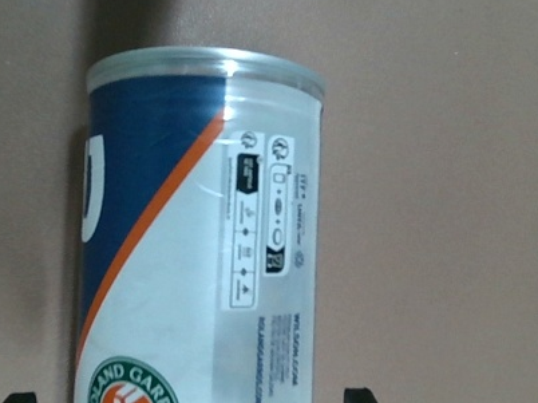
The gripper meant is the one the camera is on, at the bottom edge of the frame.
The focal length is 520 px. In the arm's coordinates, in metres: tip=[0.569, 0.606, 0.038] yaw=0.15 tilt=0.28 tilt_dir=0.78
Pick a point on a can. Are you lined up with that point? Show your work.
Can: at (194, 370)
Spot straight below the gripper: (192, 400)
Offset right in the image ≈ -0.005 m
Offset up in the image ≈ 0.019 m
Image right, in the arm's axes = (cos(yaw), sin(yaw)) = (cos(0.15), sin(0.15)) = (0.989, 0.149)
Image up, in the arm's axes = (-sin(yaw), cos(yaw)) = (-0.149, 0.989)
Move = offset right * image right + offset up * image up = -0.005 * (0.989, 0.149) + 0.019 * (-0.149, 0.989) = (-0.008, 0.018) m
Goal = tip + move = (0.569, 0.606) + (-0.008, 0.018) = (0.561, 0.624) m
Distance to move = sqrt((-0.008)^2 + 0.018^2) = 0.01970 m
Lined up (within 0.02 m)? 0.01970 < 0.02, so yes
